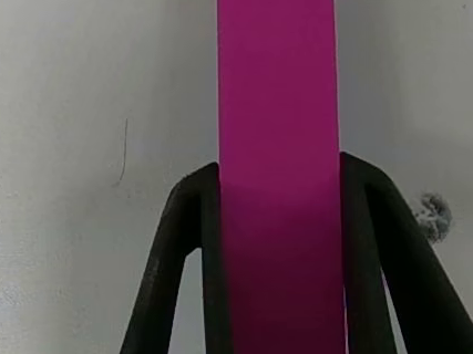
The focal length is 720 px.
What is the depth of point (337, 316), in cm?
11.9
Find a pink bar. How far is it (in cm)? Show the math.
Pixel: (276, 86)
Edges: (220, 221), (341, 216)
Size in pixels = √((341 - 220)² + (221 - 216)²) = 121 px
True size ≈ 2.0 cm
Distance = focal length × true size / size in pixels = 720 × 2.0 / 121 = 11.9 cm
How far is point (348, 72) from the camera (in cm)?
13.4
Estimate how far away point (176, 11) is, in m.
0.133
